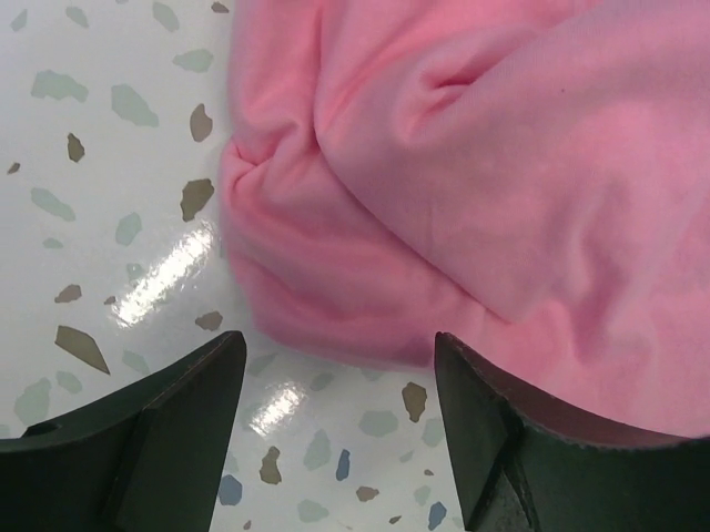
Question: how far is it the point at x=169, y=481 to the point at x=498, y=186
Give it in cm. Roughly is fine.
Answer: 12 cm.

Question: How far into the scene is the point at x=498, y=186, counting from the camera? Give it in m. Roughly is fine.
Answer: 0.14 m.

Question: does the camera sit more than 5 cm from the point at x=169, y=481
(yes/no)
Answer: Yes.

